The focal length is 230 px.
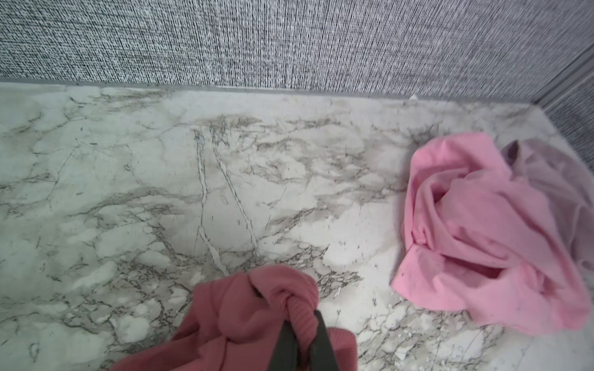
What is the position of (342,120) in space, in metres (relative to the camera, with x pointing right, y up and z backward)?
(0.084, 0.110, -0.417)

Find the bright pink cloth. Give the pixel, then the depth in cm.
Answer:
(486,239), 24.6 cm

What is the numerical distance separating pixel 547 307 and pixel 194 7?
587 millimetres

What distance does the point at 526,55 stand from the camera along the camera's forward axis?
1.582ft

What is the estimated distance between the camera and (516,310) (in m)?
0.25

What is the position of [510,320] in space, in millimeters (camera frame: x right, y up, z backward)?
(247, -147, -251)

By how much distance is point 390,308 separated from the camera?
27.2 centimetres

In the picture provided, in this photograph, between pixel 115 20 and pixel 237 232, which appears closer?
pixel 237 232

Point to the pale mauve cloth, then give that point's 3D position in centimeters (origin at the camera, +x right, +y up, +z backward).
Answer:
(563, 183), at (37.2, 0.3, -30.8)

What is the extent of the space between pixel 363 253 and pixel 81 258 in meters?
0.33

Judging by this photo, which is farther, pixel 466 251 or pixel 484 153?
pixel 484 153

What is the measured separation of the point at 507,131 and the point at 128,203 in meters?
0.70

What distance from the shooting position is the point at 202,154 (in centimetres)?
33.8

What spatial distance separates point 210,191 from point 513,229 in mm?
364

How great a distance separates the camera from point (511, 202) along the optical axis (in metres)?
0.25

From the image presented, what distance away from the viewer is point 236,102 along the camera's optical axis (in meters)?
0.40

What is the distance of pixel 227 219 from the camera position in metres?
0.30

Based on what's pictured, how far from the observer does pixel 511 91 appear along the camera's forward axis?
0.56 meters

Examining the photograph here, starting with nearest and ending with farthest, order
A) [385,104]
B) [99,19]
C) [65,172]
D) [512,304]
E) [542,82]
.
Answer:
[512,304] → [65,172] → [99,19] → [385,104] → [542,82]
